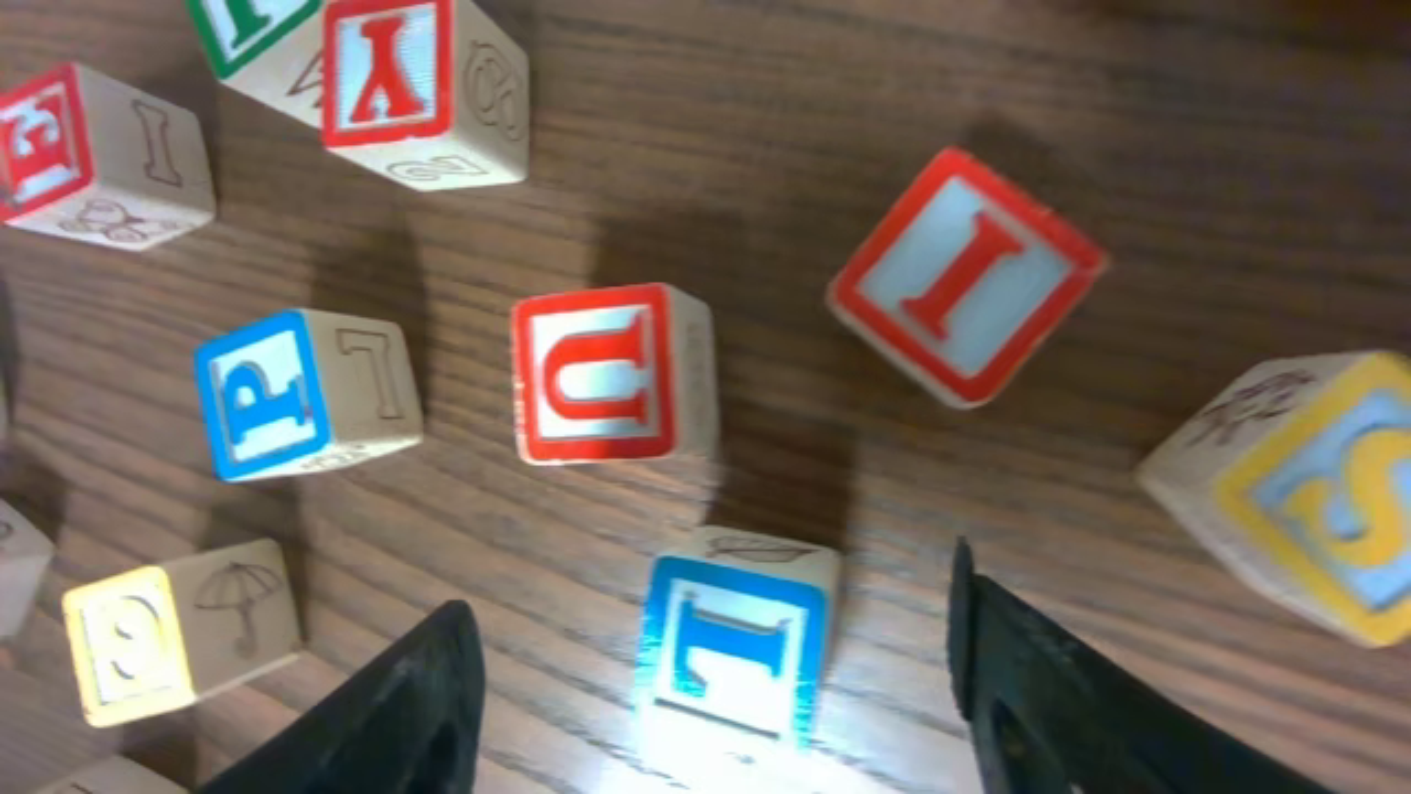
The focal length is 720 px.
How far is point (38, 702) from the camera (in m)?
0.200
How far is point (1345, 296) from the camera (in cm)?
12.2
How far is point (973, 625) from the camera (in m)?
0.090
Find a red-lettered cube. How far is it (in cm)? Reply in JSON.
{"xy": [614, 345], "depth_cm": 12.5}
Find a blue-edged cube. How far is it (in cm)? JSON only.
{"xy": [305, 384], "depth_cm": 14.1}
